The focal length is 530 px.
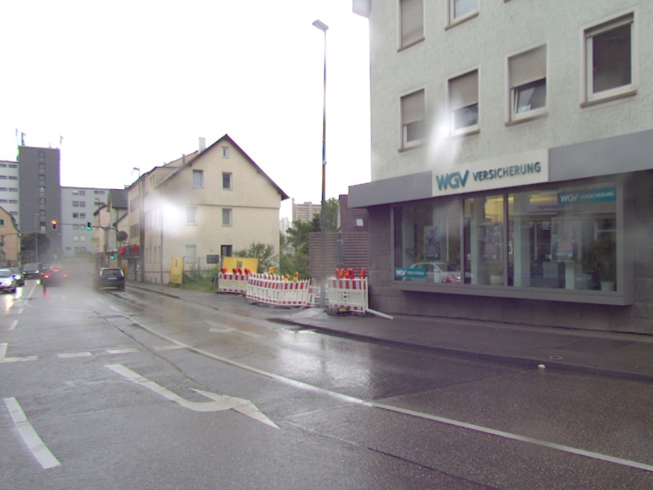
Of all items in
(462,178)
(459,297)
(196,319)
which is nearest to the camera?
(462,178)

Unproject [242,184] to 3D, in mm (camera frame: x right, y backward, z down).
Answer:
(-6860, -44830, -4813)

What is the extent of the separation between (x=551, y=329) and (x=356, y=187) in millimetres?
7069

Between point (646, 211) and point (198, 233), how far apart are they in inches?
1476

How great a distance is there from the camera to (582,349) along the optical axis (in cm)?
1015

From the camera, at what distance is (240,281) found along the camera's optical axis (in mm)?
28008

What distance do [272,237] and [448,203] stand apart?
111 feet

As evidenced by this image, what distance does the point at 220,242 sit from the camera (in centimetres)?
4394

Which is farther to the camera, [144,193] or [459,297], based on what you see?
[144,193]

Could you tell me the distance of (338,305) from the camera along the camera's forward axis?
16.4 m

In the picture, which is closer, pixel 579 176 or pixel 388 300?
pixel 579 176

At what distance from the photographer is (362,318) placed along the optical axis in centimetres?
1498

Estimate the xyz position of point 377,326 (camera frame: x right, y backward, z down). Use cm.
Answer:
(127, -1309, 195)

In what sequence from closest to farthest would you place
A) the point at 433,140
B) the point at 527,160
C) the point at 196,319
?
the point at 527,160 → the point at 433,140 → the point at 196,319

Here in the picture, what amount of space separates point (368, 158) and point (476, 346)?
792cm

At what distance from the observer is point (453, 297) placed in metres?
13.2

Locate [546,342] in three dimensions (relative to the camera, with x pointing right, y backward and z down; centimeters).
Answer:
(406, -948, 175)

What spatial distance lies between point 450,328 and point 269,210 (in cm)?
3505

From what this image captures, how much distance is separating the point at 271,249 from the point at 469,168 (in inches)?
1184

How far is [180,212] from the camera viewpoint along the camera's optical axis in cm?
4267

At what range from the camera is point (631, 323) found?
940 cm

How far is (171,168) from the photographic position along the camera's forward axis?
169 feet

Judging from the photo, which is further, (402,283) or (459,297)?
(402,283)
